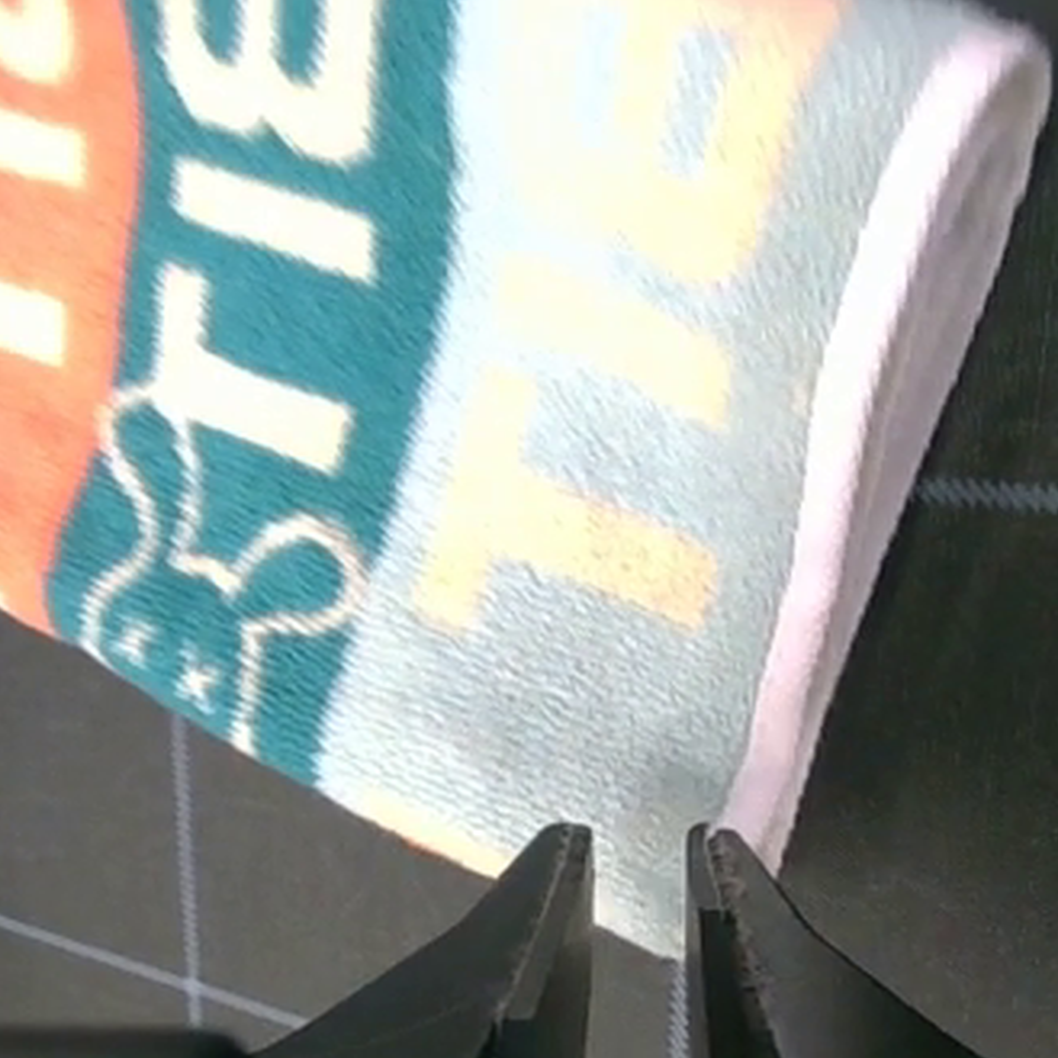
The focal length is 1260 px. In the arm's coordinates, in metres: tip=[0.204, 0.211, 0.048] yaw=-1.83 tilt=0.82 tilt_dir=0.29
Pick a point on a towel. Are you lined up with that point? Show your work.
Towel: pixel (419, 345)
Spot straight below the gripper: (696, 830)
Gap right in the picture ≈ -0.042 m
Gap up in the picture ≈ 0.061 m
Picture right, in the arm's axes = (cos(yaw), sin(yaw)) = (cos(-1.83), sin(-1.83)) = (-0.256, -0.967)
Picture up, in the arm's axes = (-sin(yaw), cos(yaw)) = (0.967, -0.256)
Move = gap right * picture right + gap up * picture up = -0.042 * (-0.256, -0.967) + 0.061 * (0.967, -0.256) = (0.070, 0.025) m
Goal = tip + move = (0.204, 0.211) + (0.070, 0.025) = (0.274, 0.236) m
Distance to move = sqrt(0.070^2 + 0.025^2) = 0.074 m
Lined up (within 0.02 m)? 0.074 >= 0.02, so no
